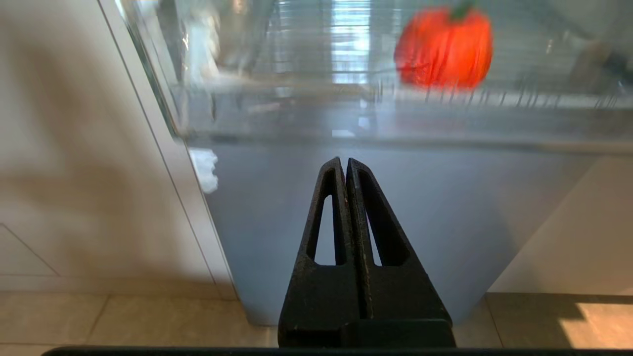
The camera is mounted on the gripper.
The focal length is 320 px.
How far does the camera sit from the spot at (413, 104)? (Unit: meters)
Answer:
0.423 meters.
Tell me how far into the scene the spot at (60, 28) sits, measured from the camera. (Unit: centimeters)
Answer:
44.1 centimeters.
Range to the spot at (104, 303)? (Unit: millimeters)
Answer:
983 millimeters.
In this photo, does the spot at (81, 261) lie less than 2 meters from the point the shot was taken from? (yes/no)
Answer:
Yes.
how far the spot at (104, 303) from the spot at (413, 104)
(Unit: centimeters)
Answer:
108.5 centimeters.
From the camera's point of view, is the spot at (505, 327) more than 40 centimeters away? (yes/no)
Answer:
Yes.
